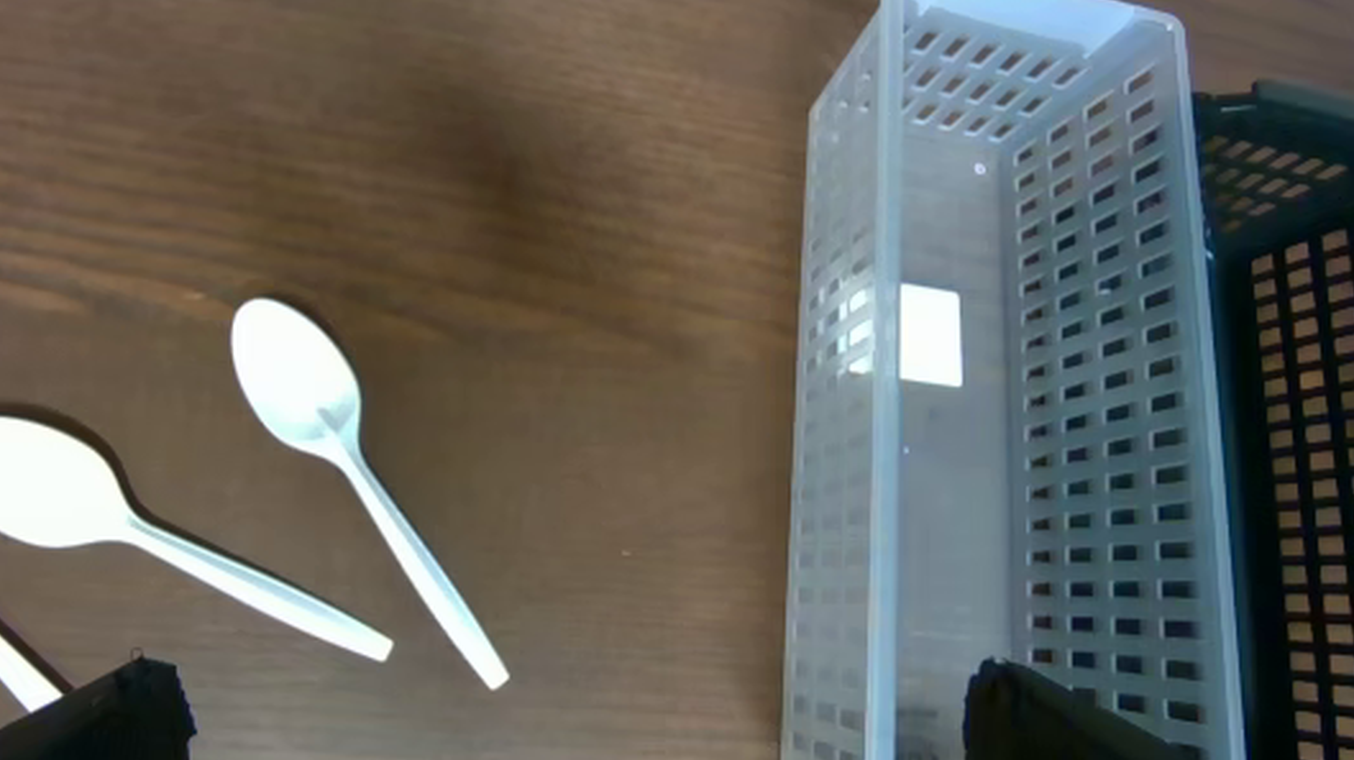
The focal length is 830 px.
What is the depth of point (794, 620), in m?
0.329
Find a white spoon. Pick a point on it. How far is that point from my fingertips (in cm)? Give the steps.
Where the fingertips would meet: at (559, 707), depth ~ 9.5 cm
White spoon: at (295, 374), depth ~ 31.4 cm
Ahead = object depth - fingertip depth = 31.4 - 9.5 = 21.9 cm
Right of the fingertips ~ -10.2 cm
Down from the fingertips ~ -4.8 cm
Total distance = sqrt(ahead**2 + right**2 + down**2) = sqrt(21.9**2 + (-10.2)**2 + (-4.8)**2) = 24.6 cm
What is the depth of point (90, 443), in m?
0.300
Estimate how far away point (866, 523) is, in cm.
27.5
